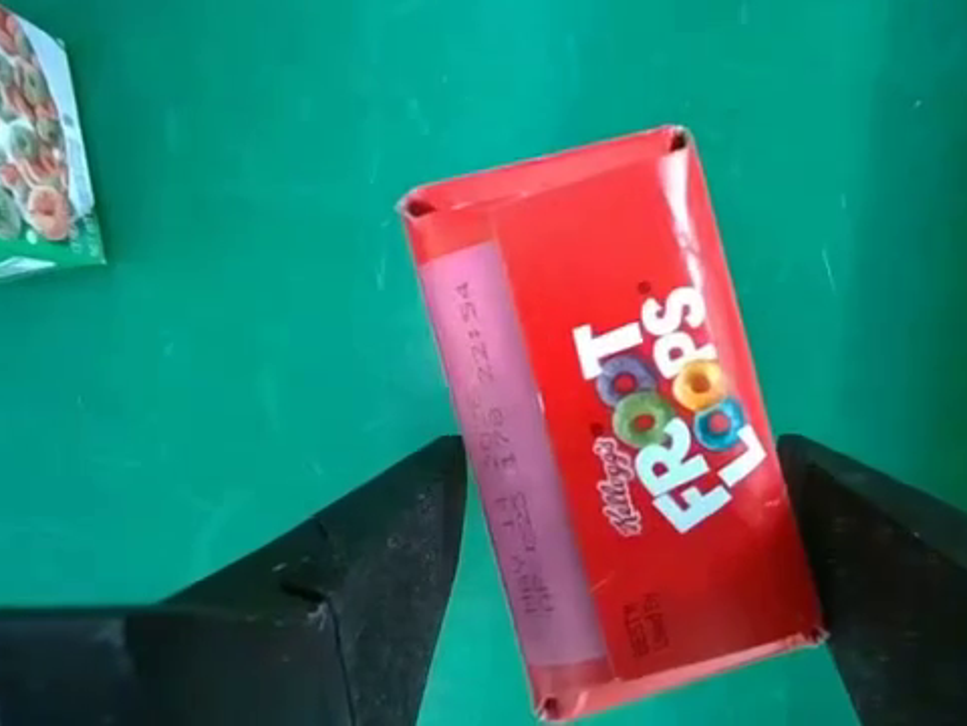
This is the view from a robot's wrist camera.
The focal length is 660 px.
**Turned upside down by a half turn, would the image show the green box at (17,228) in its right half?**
yes

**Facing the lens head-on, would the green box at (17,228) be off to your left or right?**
right

